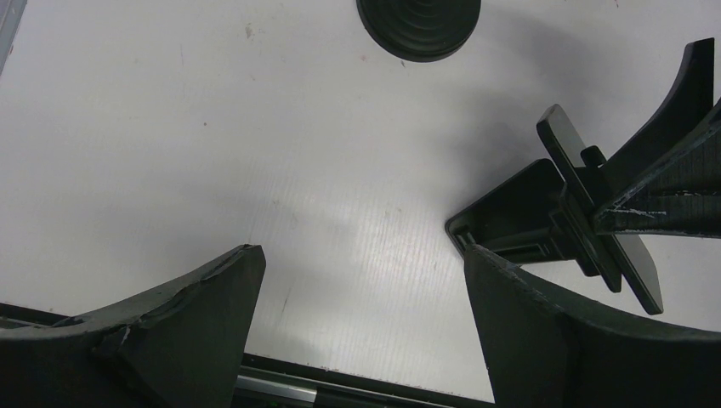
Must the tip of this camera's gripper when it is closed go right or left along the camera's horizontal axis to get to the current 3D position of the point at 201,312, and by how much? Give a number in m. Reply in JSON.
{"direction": "left", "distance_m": 0.041}

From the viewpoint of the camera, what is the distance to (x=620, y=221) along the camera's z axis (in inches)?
8.37

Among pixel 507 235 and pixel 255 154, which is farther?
pixel 255 154

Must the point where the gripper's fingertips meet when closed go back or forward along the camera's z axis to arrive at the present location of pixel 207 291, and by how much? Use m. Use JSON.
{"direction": "back", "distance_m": 0.050}

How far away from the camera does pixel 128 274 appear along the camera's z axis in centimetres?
28.1

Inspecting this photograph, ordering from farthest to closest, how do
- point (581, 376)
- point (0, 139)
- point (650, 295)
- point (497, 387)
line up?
point (0, 139)
point (650, 295)
point (497, 387)
point (581, 376)

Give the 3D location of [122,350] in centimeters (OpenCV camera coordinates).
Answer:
(-4.3, 2.6, 6.5)

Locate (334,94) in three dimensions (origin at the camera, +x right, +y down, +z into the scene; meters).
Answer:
(-0.027, -0.096, 0.313)

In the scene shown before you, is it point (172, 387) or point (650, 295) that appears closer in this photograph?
point (172, 387)

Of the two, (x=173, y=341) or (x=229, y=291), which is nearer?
(x=173, y=341)

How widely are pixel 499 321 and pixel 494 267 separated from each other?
1.6cm

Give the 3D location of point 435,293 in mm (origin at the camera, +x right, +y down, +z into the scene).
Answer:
(61, 75, 320)

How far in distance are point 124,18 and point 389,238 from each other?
276 millimetres

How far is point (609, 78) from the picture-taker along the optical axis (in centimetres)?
35.9

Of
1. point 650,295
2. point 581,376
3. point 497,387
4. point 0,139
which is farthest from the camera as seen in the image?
point 0,139

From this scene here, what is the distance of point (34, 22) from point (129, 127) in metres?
0.104

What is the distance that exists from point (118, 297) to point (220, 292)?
0.752ft

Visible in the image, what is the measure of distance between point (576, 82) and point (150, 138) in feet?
1.255

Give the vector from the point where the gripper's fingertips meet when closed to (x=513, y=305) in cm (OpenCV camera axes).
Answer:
(4.2, 0.8, -5.0)

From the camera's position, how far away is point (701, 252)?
36.8 centimetres

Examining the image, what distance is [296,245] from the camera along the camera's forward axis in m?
0.303

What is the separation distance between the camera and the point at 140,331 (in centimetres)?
7.0

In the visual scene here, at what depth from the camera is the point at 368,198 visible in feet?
1.030

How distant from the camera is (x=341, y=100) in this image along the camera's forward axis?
12.35 inches

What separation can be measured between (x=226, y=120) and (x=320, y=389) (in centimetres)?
23.2

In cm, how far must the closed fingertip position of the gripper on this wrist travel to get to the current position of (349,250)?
16.2

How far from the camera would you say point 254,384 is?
0.959ft
